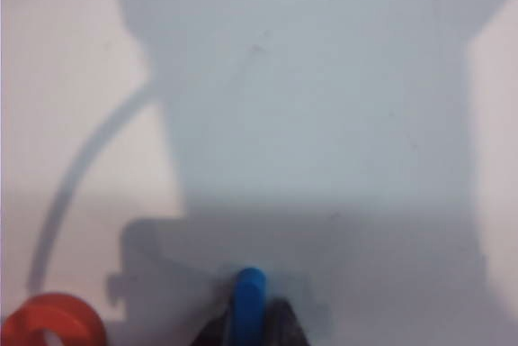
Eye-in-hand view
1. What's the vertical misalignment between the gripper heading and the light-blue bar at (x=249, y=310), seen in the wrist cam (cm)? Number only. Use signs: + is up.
+0.5
